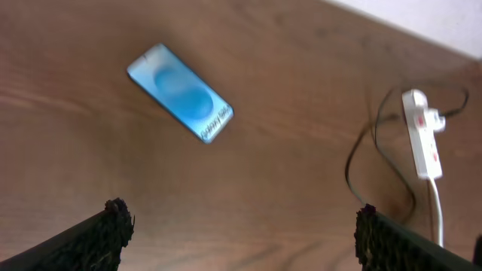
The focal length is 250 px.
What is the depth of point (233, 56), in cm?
43.3
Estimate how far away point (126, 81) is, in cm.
34.8
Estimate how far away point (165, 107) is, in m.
0.356
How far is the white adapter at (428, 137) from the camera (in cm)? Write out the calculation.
Real size ≈ 20.6 cm
Endpoints: (419, 90), (437, 177)
Size in pixels = √((437 - 419)² + (177 - 90)²) = 89 px
Depth = focal length · real size / size in pixels = 250 · 20.6 / 89 = 57.9 cm
